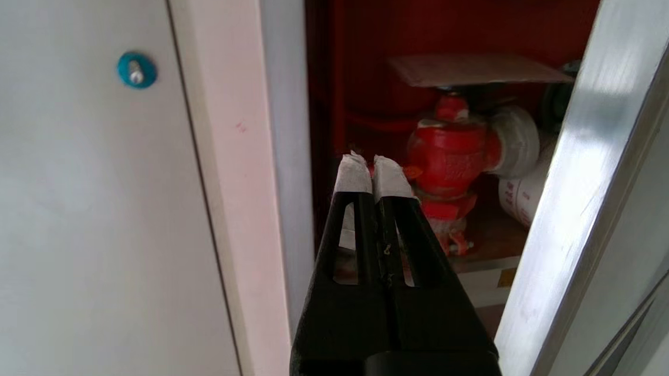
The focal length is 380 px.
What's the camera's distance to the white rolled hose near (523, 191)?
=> approximately 557 mm
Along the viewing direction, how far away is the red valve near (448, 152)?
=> approximately 495 mm
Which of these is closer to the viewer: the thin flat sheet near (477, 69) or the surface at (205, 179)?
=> the thin flat sheet near (477, 69)
